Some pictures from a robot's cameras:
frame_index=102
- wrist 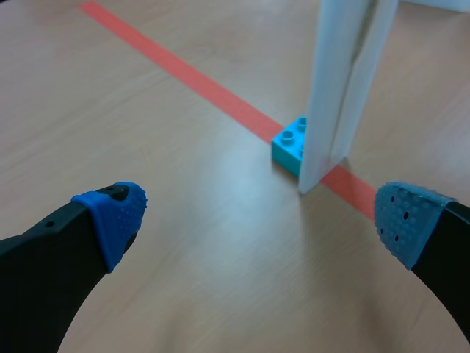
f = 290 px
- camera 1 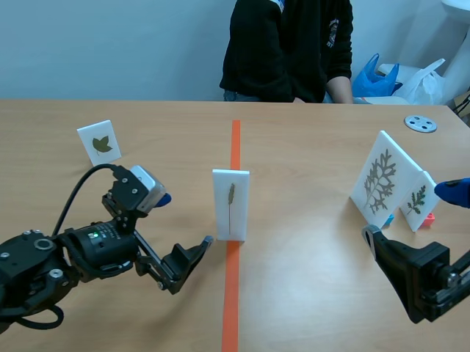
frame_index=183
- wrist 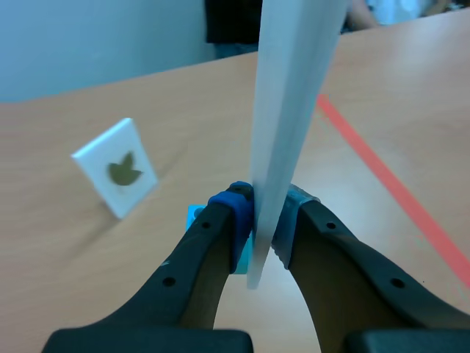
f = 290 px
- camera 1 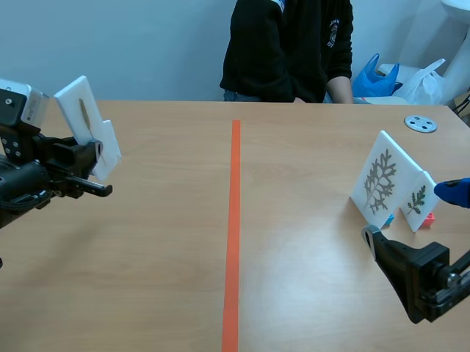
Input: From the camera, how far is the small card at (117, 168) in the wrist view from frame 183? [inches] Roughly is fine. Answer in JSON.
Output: {"value_in": 11}
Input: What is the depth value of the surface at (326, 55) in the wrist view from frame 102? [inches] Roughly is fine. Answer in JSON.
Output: {"value_in": 4}
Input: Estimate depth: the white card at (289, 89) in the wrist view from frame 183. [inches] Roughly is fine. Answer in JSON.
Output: {"value_in": 2}
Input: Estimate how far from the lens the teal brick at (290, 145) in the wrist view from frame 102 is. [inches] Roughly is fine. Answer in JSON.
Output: {"value_in": 7}
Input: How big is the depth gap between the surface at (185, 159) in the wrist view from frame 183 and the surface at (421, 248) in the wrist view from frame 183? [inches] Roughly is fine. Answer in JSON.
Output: {"value_in": 4}
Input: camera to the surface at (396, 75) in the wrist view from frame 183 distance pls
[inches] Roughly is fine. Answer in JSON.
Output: {"value_in": 17}
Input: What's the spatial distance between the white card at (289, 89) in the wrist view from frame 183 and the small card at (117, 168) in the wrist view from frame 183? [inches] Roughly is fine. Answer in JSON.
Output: {"value_in": 10}
